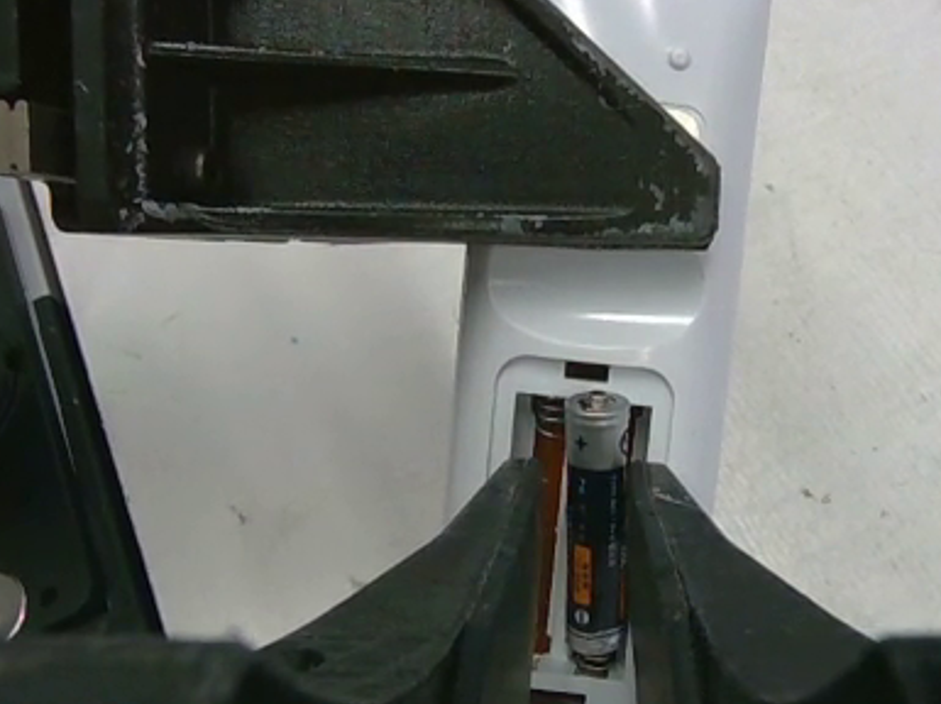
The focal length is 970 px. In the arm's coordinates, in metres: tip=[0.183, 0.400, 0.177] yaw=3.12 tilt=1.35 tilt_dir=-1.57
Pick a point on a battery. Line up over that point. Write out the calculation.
Battery: at (597, 416)
Spot straight below the gripper: (582, 486)
Error right in the image ≈ 0.003 m
Error up in the image ≈ 0.008 m
Image right, in the arm's axes = (cos(yaw), sin(yaw)) = (cos(3.12), sin(3.12)) = (-1.000, 0.022)
Image up, in the arm's axes = (-sin(yaw), cos(yaw)) = (-0.022, -1.000)
Move = error right · image right + error up · image up = 0.003 · (-1.000, 0.022) + 0.008 · (-0.022, -1.000) = (-0.003, -0.008) m
Target = tip + move = (0.183, 0.400) + (-0.003, -0.008) = (0.180, 0.392) m
Length of the move = √((-0.003)² + (-0.008)²) = 0.009 m
Already lined up (within 0.02 m)? 0.009 < 0.02, so yes
